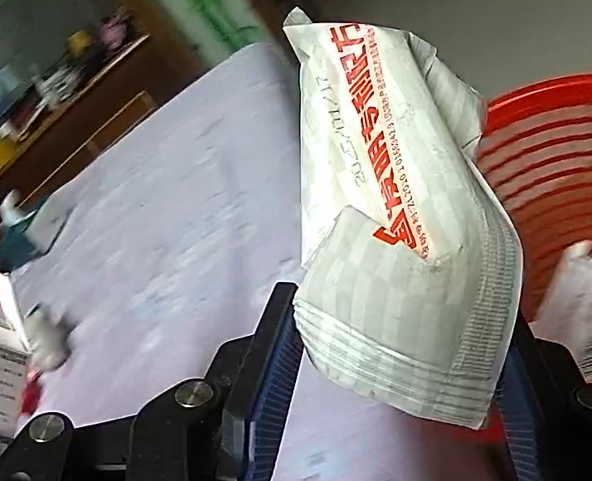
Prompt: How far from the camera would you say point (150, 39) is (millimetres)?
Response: Approx. 1181 mm

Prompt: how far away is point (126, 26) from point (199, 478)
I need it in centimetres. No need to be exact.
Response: Approx. 133 cm

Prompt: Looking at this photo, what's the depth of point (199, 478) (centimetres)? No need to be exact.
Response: Approx. 7 cm

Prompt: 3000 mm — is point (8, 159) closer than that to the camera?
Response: Yes

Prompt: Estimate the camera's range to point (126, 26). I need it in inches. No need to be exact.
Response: Approx. 47 in

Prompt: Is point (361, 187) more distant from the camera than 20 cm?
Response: No

